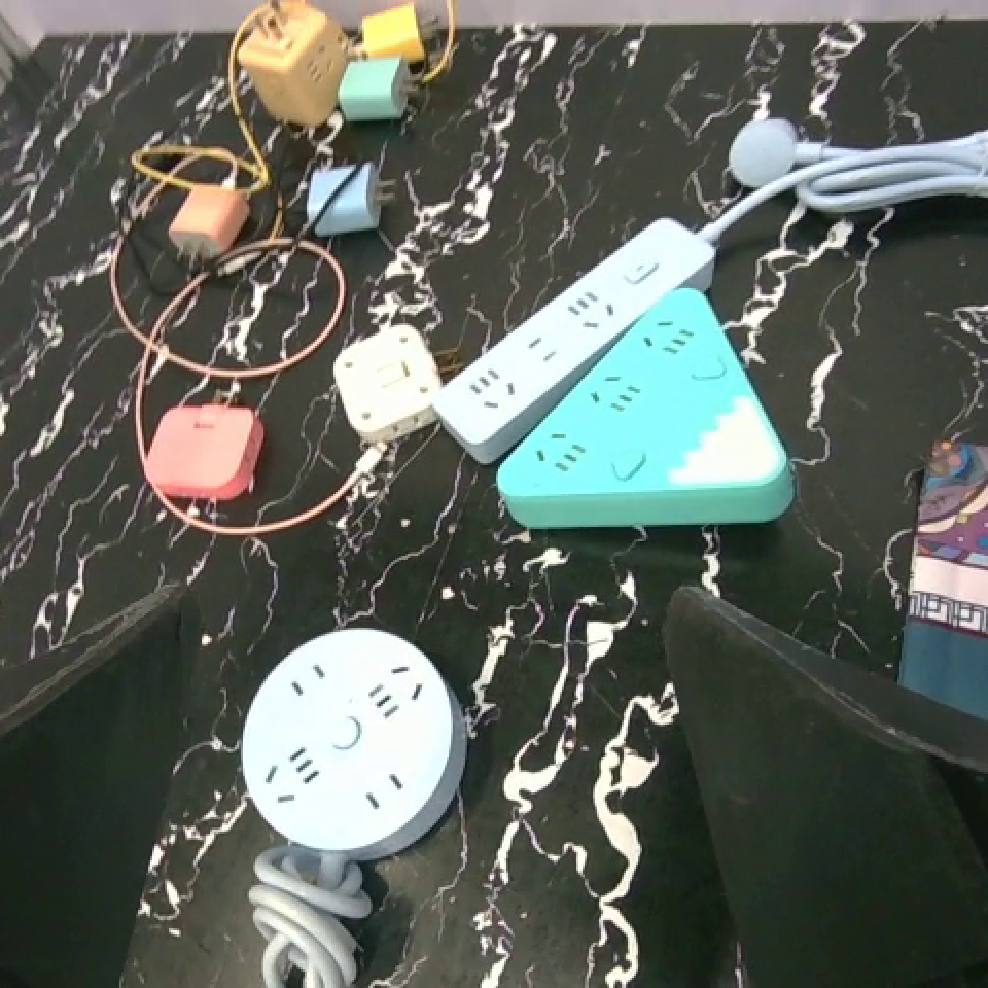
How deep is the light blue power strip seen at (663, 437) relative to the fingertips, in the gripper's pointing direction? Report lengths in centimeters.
18.6 cm
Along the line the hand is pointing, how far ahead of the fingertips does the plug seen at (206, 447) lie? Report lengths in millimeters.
251 mm
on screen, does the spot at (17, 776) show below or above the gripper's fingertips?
below
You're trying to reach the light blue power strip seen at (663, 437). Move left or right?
right
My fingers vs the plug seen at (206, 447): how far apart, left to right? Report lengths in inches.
5.3 in to the left
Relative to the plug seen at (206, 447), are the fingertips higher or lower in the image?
lower
